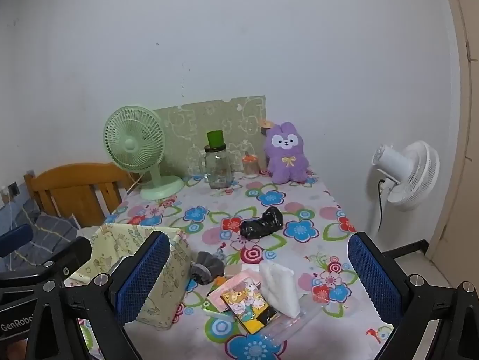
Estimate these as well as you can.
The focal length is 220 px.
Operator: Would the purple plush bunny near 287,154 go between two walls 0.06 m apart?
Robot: No
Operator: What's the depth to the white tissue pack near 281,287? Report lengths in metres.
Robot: 0.249
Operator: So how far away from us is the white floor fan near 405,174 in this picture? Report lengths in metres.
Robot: 0.653
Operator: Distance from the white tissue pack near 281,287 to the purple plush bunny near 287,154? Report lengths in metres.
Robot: 0.489
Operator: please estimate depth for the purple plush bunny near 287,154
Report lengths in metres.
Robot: 0.688
